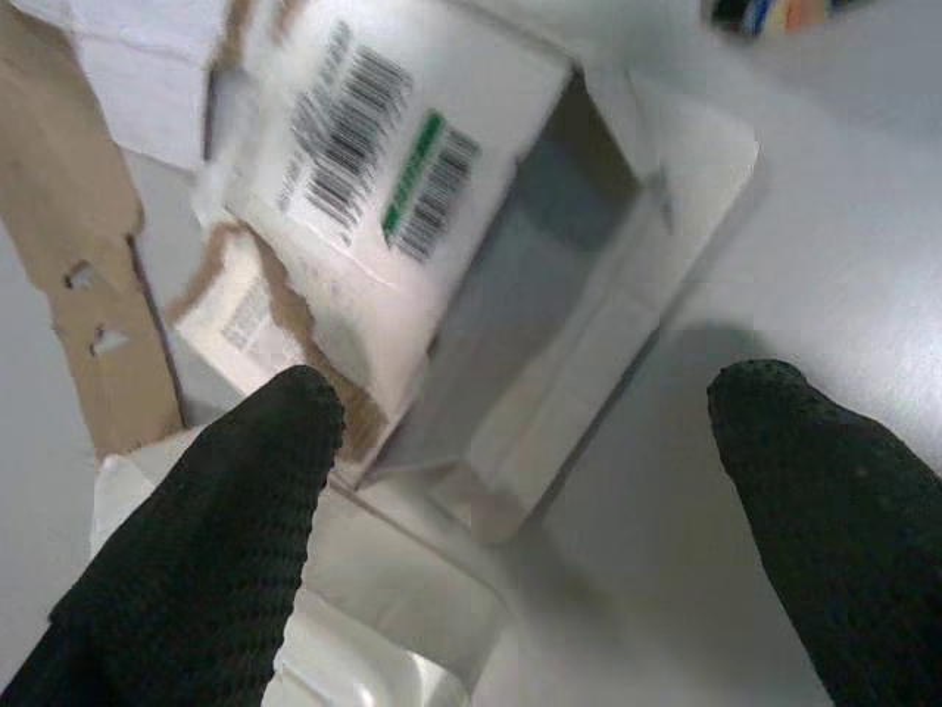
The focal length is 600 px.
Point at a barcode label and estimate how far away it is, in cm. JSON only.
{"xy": [423, 229], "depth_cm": 9.8}
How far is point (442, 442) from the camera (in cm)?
12.3
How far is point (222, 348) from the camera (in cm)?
13.5
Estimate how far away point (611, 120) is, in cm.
10.2
